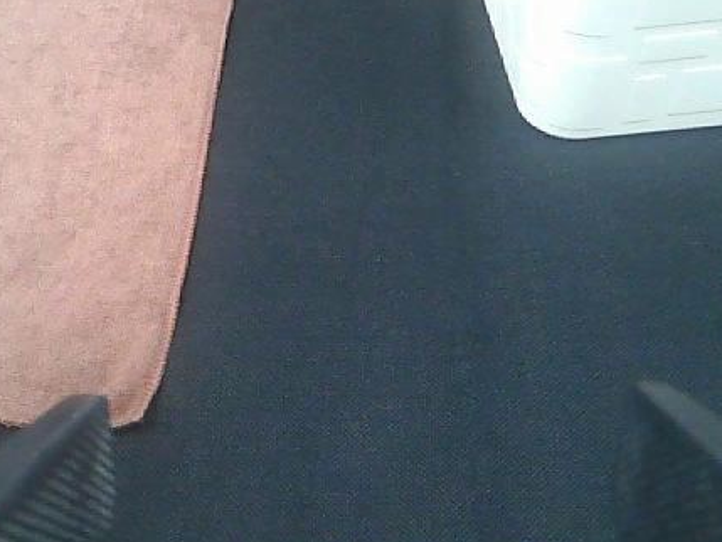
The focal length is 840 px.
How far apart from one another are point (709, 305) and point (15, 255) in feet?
1.058

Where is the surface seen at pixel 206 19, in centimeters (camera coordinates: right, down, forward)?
(-9.5, -15.4, 51.0)

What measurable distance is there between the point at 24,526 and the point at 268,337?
0.928ft

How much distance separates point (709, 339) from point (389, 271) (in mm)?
140

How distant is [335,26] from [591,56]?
0.590ft

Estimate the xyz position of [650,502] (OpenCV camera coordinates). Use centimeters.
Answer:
(3.7, 2.9, 11.0)

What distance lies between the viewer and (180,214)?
1.389ft

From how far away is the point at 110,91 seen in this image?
1.555 ft

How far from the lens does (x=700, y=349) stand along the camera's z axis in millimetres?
358

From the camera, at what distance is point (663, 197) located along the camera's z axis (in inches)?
15.96

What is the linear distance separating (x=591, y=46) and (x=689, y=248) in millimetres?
104

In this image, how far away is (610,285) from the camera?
37.9 cm

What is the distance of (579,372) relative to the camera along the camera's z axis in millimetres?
355

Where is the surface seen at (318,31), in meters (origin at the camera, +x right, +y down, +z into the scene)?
(-0.025, -0.142, 0.491)

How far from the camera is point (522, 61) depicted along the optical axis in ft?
1.310

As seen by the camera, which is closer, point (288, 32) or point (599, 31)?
point (599, 31)

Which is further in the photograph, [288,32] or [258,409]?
[288,32]

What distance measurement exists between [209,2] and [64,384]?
0.265m

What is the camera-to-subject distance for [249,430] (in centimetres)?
35.2

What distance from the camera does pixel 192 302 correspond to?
0.387m
